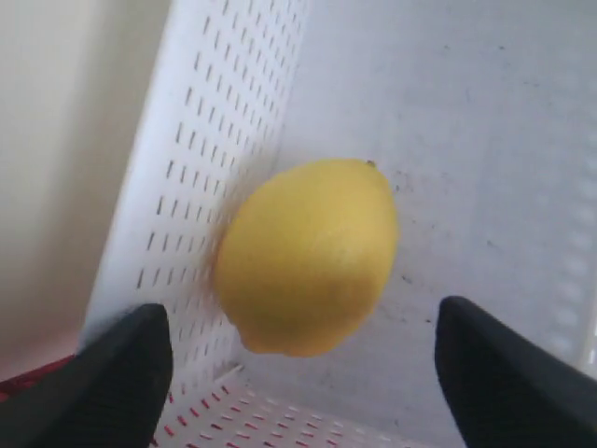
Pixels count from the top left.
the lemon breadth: 5.6cm
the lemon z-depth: 13.2cm
